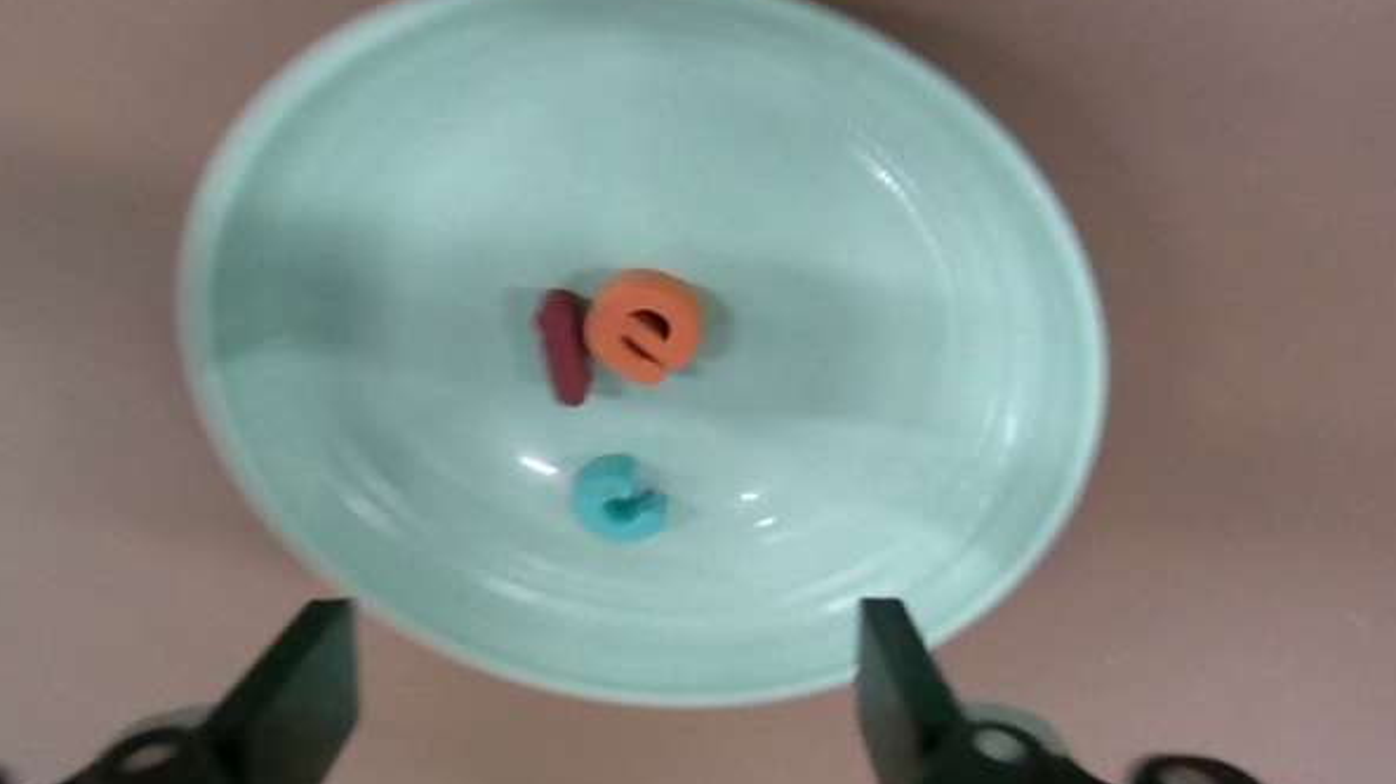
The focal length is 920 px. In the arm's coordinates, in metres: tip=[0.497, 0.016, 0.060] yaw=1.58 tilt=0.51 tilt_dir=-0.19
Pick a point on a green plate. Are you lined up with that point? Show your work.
Green plate: pixel (330, 175)
Going straight down, the gripper lands at: (650, 388)
Offset right in the image: about -0.065 m
Offset up in the image: about 0.057 m
Image right, in the arm's axes = (cos(yaw), sin(yaw)) = (cos(1.58), sin(1.58)) = (-0.009, 1.000)
Image up, in the arm's axes = (-sin(yaw), cos(yaw)) = (-1.000, -0.009)
Move = offset right * image right + offset up * image up = -0.065 * (-0.009, 1.000) + 0.057 * (-1.000, -0.009) = (-0.056, -0.066) m
New position = tip + move = (0.497, 0.016) + (-0.056, -0.066) = (0.441, -0.050) m
Distance to move = sqrt((-0.056)^2 + (-0.066)^2) = 0.087 m
Lined up (within 0.02 m)? 0.087 >= 0.02, so no
